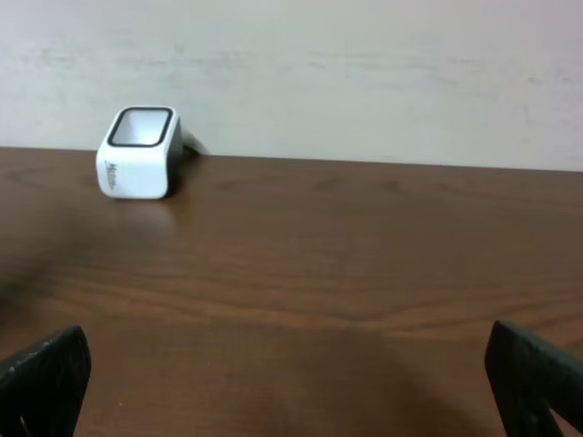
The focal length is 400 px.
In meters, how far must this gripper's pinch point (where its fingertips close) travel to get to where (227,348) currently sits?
0.219

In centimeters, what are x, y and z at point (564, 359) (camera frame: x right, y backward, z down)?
(5.0, -7.3, 2.6)

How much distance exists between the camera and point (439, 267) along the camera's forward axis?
386 millimetres

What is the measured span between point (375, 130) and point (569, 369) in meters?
0.534

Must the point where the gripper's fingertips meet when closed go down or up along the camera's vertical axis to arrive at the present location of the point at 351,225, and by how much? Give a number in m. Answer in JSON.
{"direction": "up", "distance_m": 0.027}

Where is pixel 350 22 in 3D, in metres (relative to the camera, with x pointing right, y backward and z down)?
(0.075, -0.505, -0.252)

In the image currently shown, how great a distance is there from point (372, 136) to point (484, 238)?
226 mm

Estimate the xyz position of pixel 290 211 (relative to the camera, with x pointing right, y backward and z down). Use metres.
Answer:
(-0.001, -0.470, -0.008)

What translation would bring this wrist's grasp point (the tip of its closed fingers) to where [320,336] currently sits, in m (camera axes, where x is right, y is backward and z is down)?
(0.025, -0.216, 0.058)

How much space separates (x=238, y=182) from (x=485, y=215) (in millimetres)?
311

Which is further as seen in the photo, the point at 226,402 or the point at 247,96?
the point at 247,96

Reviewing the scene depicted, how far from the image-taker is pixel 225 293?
13.83 inches

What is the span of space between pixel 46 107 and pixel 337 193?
1.553ft

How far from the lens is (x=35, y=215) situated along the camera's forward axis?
0.457m

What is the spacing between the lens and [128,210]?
46.8 centimetres

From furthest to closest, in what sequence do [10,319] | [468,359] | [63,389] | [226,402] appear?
[10,319] → [468,359] → [226,402] → [63,389]

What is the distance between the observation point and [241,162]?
593 mm

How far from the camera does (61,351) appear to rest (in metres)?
0.081

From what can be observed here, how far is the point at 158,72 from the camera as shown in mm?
559

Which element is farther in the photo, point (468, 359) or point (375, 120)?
point (375, 120)

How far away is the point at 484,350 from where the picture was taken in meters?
0.302

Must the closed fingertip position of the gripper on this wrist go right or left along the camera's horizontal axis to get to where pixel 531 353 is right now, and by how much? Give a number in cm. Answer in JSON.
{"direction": "right", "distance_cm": 5.1}

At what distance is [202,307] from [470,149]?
0.451 meters

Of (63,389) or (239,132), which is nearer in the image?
(63,389)

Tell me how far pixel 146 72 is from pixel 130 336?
1.328 feet

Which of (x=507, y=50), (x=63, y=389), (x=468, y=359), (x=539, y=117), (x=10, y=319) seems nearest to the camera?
(x=63, y=389)

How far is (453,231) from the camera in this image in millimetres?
441
